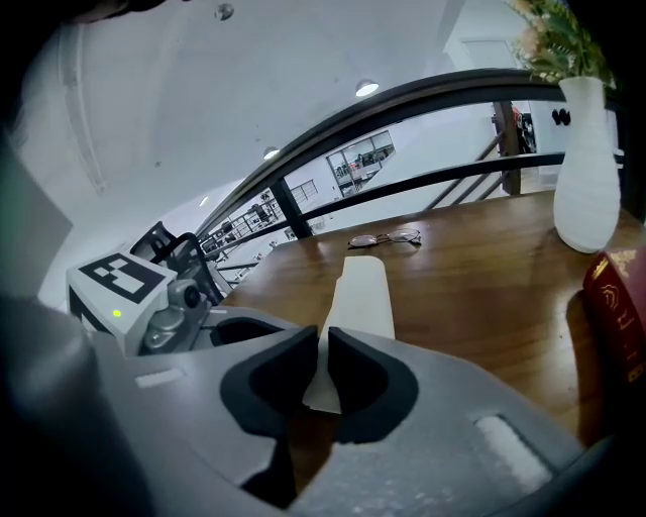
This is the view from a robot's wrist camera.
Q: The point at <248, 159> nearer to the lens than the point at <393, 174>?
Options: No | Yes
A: No
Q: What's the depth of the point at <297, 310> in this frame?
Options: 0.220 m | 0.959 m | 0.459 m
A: 0.220 m
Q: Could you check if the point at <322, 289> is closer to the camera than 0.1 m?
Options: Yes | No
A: No
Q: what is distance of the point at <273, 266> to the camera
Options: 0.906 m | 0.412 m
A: 0.412 m
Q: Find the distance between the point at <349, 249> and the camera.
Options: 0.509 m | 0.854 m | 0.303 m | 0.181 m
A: 0.303 m
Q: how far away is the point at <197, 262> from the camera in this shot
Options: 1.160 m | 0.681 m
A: 0.681 m
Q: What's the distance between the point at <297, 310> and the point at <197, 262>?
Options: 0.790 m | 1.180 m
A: 0.790 m
